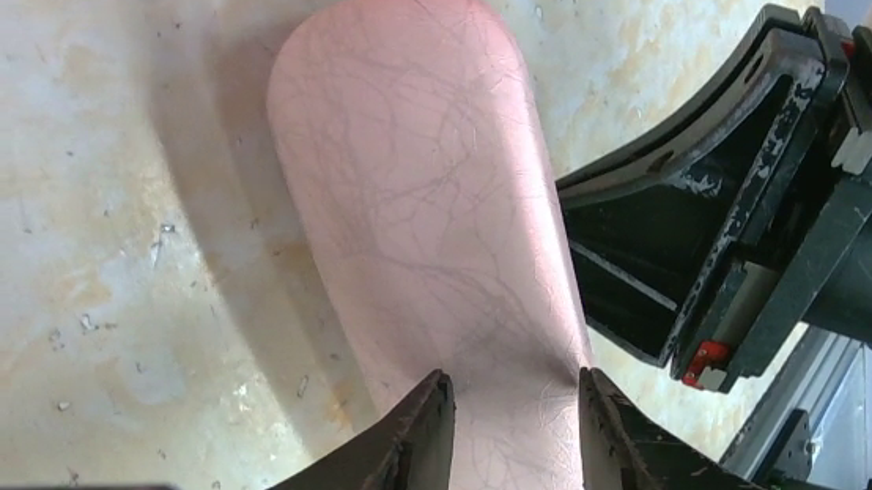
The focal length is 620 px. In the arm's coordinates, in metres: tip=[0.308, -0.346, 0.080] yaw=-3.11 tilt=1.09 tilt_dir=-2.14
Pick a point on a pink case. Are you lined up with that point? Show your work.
Pink case: pixel (403, 118)
Where the gripper would land if lowered vertically: (472, 377)
Gap right in the image ≈ -0.021 m
Gap up in the image ≈ 0.063 m
Image right, in the arm's axes = (cos(yaw), sin(yaw)) = (cos(-3.11), sin(-3.11)) = (-1.000, -0.032)
Image up, in the arm's axes = (-sin(yaw), cos(yaw)) = (0.032, -1.000)
Move = gap right × image right + gap up × image up = -0.021 × (-1.000, -0.032) + 0.063 × (0.032, -1.000) = (0.023, -0.062) m
Goal = tip + move = (0.308, -0.346) + (0.023, -0.062) = (0.331, -0.408) m
Distance to move = √(0.023² + (-0.062)²) = 0.066 m
Lined up (within 0.02 m)? 0.066 ≥ 0.02, so no
